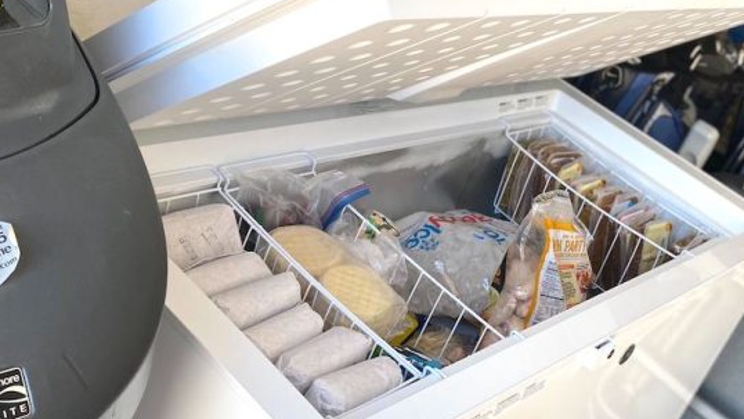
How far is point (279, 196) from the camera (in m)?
1.311
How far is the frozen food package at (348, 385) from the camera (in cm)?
101.4
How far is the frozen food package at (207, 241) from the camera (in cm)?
113.5
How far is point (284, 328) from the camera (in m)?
1.083
